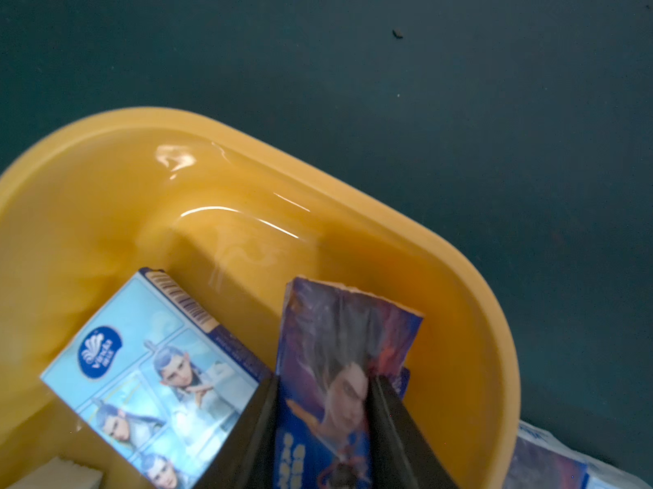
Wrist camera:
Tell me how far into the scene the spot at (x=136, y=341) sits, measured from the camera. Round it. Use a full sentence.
The photo places the spot at (x=136, y=341) at a depth of 10 cm.
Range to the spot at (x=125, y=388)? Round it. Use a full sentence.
The spot at (x=125, y=388) lies at roughly 10 cm from the camera.
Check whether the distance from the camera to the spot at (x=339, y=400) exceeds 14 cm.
No
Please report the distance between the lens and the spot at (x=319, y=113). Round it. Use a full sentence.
From where the picture was taken, the spot at (x=319, y=113) is about 15 cm away.
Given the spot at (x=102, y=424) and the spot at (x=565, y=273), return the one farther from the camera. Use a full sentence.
Comparing how far the spot at (x=102, y=424) and the spot at (x=565, y=273) are from the camera, the farther is the spot at (x=565, y=273).
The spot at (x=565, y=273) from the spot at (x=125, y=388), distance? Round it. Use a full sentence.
Measured point to point, the spot at (x=565, y=273) and the spot at (x=125, y=388) are 22 cm apart.
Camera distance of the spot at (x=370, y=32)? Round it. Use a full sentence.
The distance from the camera to the spot at (x=370, y=32) comes out to 16 cm.
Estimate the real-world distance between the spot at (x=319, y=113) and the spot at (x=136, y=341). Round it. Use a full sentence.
In the real scene, the spot at (x=319, y=113) and the spot at (x=136, y=341) are separated by 13 cm, point to point.
